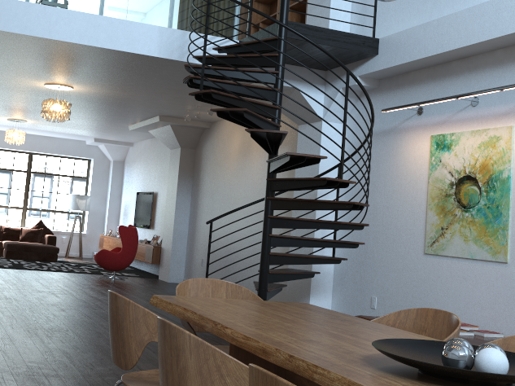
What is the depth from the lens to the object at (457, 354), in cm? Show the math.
Edge pixels: (441, 357), (474, 357)
Real span parallel to the image plane ≈ 10.6 cm
Span in the image = 474 - 441 = 33 px
Focal length ≈ 720 px
Distance from the camera = focal length · real span / span in the image = 720 · 10.6 / 33 = 231.3 cm
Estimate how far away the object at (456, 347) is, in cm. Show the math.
Edge pixels: (442, 350), (474, 350)
Real span parallel to the image plane ≈ 10.6 cm
Span in the image = 474 - 442 = 32 px
Distance from the camera = focal length · real span / span in the image = 720 · 10.6 / 32 = 238.5 cm
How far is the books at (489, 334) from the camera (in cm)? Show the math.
Edge pixels: (474, 332), (503, 336)
Real span parallel to the image plane ≈ 24.7 cm
Span in the image = √((503 - 474)² + (336 - 332)²) = 29 px
Distance from the camera = focal length · real span / span in the image = 720 · 24.7 / 29 = 613.2 cm
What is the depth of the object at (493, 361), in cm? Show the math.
Edge pixels: (474, 362), (509, 362)
Real span parallel to the image plane ≈ 11.0 cm
Span in the image = 509 - 474 = 35 px
Distance from the camera = focal length · real span / span in the image = 720 · 11.0 / 35 = 226.3 cm
